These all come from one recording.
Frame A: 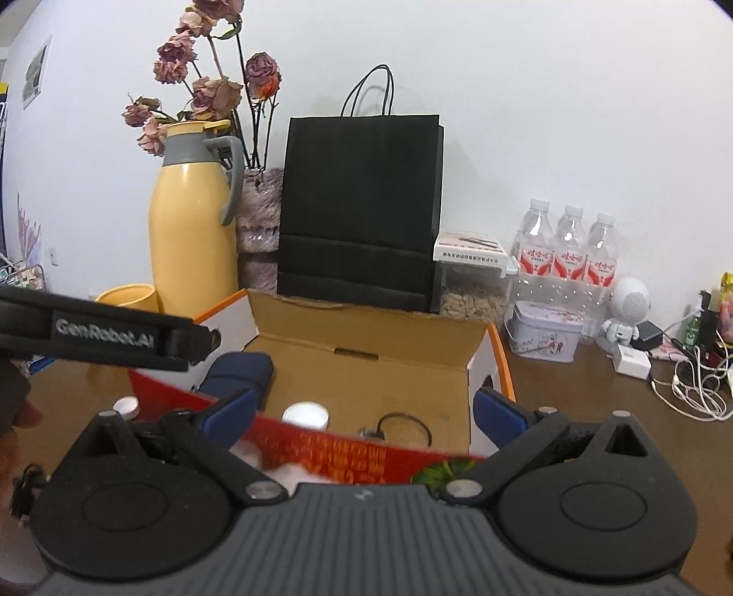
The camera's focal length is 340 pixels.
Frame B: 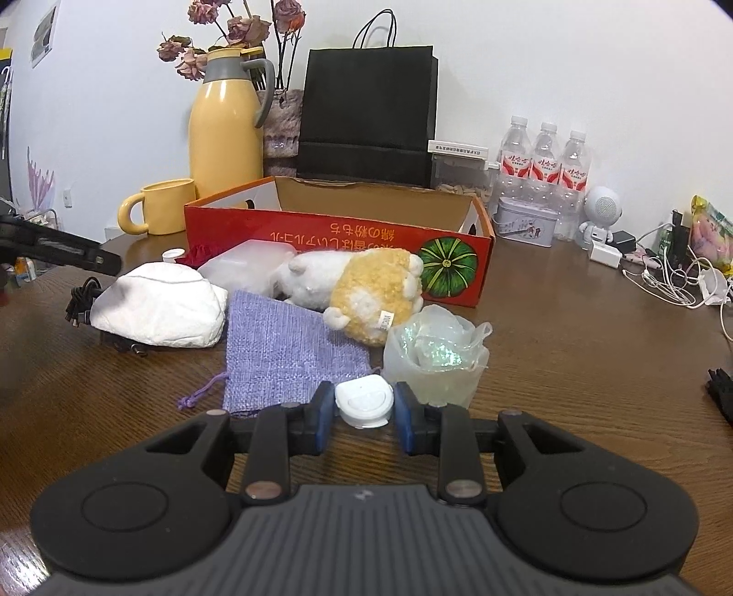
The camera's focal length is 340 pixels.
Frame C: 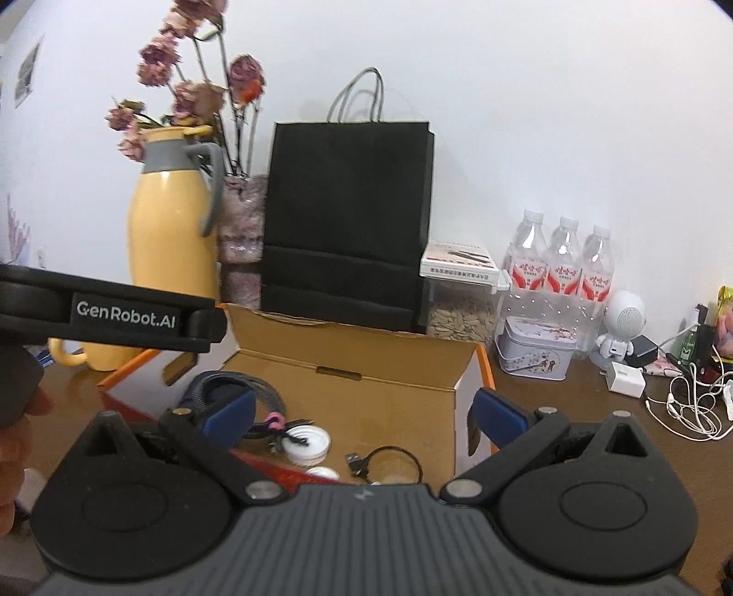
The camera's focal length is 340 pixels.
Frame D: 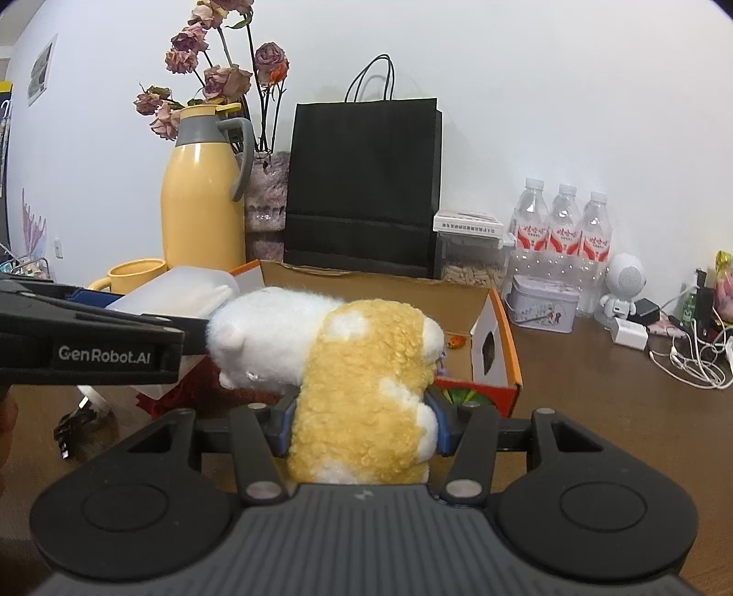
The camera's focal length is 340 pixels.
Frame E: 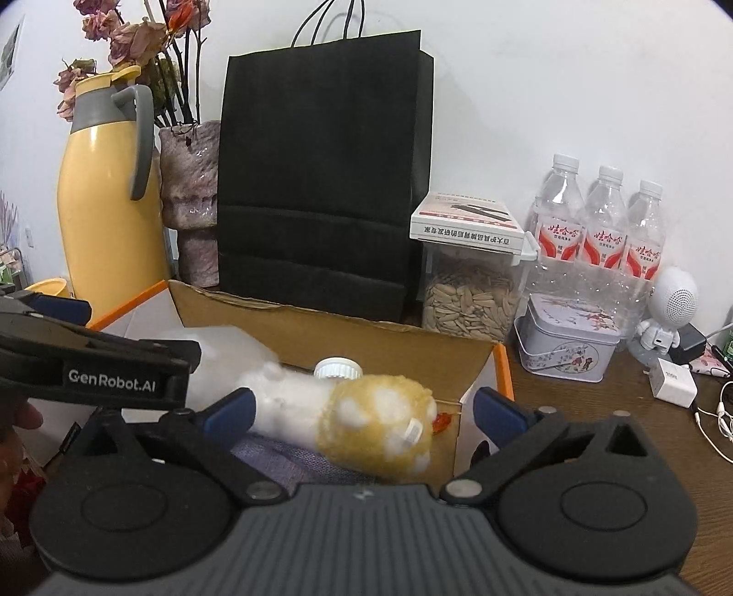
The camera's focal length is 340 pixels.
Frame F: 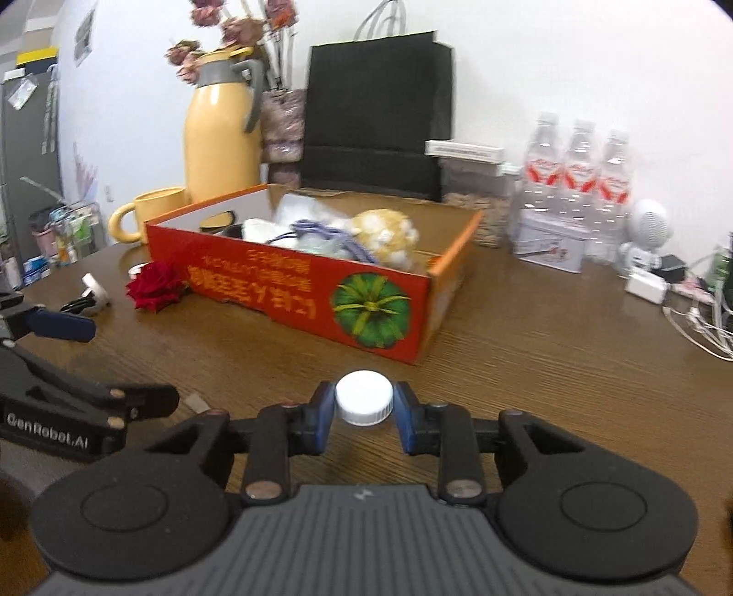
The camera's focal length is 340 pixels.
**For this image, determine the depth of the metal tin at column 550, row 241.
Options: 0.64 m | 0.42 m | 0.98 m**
0.42 m

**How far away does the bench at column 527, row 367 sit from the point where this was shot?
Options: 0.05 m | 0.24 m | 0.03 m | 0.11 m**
0.24 m

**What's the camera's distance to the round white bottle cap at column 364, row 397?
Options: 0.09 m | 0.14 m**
0.14 m

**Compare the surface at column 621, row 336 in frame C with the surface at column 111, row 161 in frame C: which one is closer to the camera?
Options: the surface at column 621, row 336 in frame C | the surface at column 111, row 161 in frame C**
the surface at column 621, row 336 in frame C

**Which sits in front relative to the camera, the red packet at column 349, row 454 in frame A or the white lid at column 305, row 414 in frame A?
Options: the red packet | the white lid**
the red packet

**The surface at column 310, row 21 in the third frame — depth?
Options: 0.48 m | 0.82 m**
0.48 m

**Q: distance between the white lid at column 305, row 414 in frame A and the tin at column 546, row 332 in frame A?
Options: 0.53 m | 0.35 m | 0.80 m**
0.35 m

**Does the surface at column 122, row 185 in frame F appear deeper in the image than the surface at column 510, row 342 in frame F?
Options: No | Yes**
Yes

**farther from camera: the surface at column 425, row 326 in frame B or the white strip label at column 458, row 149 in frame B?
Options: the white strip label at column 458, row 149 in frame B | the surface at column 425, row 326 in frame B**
the white strip label at column 458, row 149 in frame B

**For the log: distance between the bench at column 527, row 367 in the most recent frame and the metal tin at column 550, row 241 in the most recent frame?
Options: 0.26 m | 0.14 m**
0.26 m

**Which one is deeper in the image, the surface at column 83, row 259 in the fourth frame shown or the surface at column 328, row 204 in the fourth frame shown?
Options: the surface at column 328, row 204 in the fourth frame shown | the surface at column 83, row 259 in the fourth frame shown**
the surface at column 83, row 259 in the fourth frame shown

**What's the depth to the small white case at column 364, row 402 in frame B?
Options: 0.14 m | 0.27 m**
0.14 m

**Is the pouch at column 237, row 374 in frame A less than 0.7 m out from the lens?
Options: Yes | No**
Yes

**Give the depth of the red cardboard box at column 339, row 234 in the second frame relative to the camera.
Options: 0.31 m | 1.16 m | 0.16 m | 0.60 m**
0.31 m

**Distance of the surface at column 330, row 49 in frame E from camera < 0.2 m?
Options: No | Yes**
No

